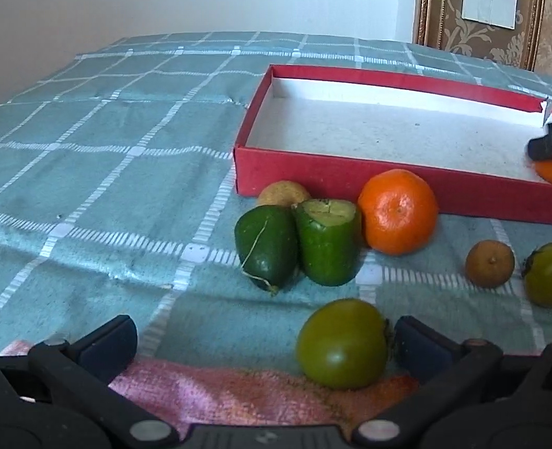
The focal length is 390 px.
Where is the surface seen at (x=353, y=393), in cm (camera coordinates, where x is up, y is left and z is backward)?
(-6.1, -2.8, -13.0)

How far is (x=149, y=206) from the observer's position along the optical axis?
9.19 inches

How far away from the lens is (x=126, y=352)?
0.414ft

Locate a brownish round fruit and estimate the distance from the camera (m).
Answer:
(489, 263), 0.171 m

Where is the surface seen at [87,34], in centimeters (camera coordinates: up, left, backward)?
(46.8, 46.3, -79.7)

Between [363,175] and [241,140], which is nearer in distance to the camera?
[363,175]

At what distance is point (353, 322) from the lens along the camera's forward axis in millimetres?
132

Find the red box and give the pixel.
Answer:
(320,168)

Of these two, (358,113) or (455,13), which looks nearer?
(358,113)

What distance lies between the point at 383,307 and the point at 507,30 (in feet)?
3.27

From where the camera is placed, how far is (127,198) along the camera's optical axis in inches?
9.51

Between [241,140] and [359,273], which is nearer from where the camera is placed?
[359,273]

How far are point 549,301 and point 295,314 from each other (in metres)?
0.13

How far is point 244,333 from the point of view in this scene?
0.16 m

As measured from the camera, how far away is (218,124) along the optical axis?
328 mm

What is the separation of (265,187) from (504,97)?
29.6cm

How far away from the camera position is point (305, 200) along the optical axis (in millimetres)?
201

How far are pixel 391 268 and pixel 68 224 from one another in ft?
0.62

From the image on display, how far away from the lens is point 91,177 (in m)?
0.26

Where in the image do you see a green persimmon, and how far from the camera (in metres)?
[342,344], 0.127 metres
